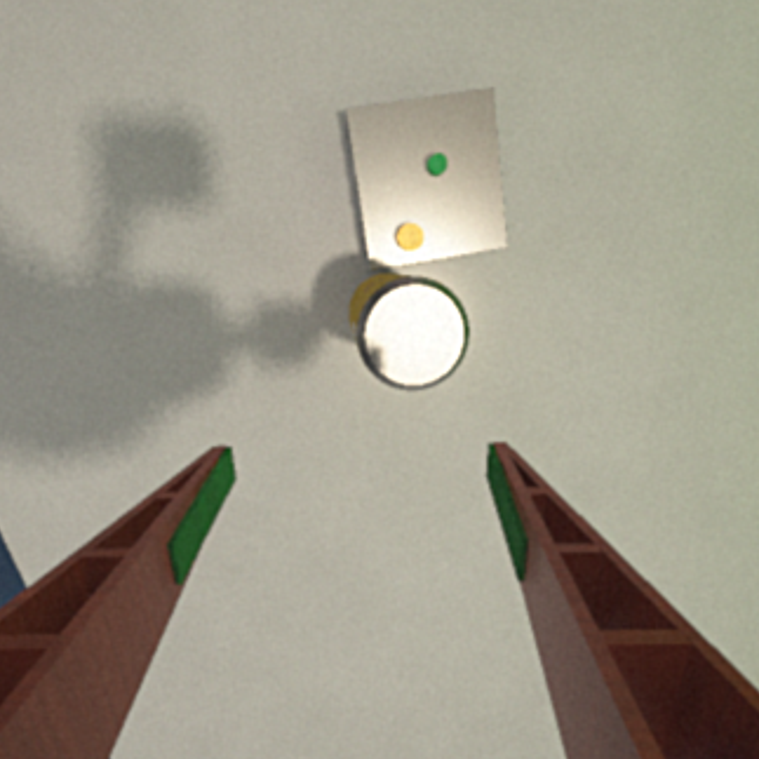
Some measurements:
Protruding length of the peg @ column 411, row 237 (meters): 0.009
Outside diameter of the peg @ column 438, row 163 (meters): 0.011
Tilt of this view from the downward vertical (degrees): 12
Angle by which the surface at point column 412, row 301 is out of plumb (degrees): 90
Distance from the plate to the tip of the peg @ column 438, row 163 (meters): 0.010
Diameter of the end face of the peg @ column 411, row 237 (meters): 0.016
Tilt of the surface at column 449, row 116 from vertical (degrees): 90
